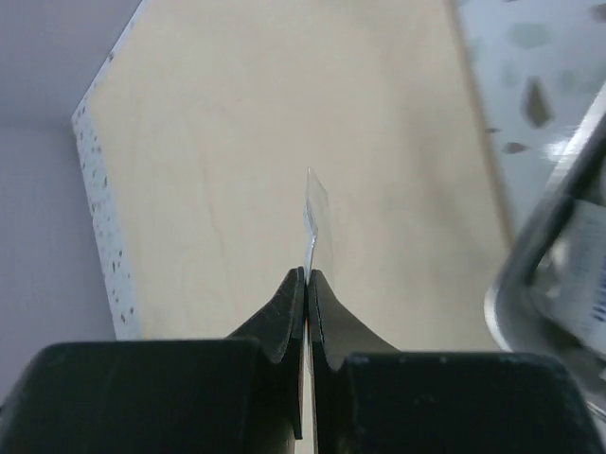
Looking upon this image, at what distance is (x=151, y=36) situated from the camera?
0.465m

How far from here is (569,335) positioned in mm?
190

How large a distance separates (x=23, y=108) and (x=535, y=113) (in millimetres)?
856

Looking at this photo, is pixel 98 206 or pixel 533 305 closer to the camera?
pixel 533 305

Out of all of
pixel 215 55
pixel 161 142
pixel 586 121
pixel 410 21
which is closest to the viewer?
pixel 586 121

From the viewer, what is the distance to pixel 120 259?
682mm

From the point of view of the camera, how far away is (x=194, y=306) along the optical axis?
49.1cm

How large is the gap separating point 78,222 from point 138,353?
3.079 feet

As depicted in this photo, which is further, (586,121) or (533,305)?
(533,305)

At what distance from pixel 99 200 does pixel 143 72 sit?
33.0 centimetres

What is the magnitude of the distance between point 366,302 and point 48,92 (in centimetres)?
70.7

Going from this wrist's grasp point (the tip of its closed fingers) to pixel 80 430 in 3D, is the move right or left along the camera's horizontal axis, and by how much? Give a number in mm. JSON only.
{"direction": "left", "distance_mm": 17}

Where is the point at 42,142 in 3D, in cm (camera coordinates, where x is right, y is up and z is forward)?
(-58.4, 19.7, 80.0)

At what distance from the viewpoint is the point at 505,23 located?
192 millimetres

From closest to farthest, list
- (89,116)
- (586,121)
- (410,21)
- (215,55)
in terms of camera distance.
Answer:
(586,121) < (410,21) < (215,55) < (89,116)

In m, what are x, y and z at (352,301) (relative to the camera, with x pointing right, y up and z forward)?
(0.033, -0.054, 0.293)

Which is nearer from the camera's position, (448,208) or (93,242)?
(448,208)

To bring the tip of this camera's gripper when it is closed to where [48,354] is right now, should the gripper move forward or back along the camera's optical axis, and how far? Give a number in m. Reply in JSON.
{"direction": "back", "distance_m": 0.116}

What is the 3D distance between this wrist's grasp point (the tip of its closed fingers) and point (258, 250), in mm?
229

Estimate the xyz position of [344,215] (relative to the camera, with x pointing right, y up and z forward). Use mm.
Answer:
(26, 14, 287)

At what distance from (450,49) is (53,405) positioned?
241mm

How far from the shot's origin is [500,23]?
0.634 feet

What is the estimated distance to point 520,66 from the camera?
0.623 ft

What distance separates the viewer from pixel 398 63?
237mm

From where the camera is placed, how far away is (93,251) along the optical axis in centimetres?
83.7

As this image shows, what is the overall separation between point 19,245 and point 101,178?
9.71 inches

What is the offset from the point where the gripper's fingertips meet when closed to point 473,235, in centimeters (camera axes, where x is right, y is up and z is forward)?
(9.8, 1.6, 6.9)
